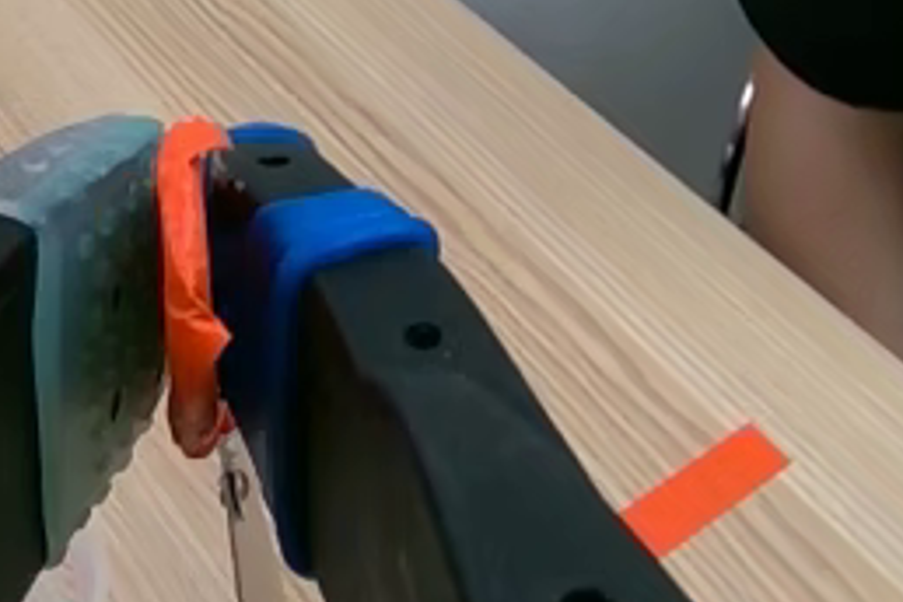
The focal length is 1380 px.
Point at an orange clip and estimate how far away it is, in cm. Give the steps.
Pixel: (201, 414)
Opposite edges: (191, 120), (199, 456)
Span in the image = sqrt((199 - 191)^2 + (456 - 120)^2) = 336 px
Real span ≈ 3.0 cm
Distance = focal length * real span / span in the image = 1380 * 3.0 / 336 = 12.3 cm
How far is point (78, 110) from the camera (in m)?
0.59
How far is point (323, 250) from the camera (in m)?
0.10
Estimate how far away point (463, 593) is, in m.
0.07
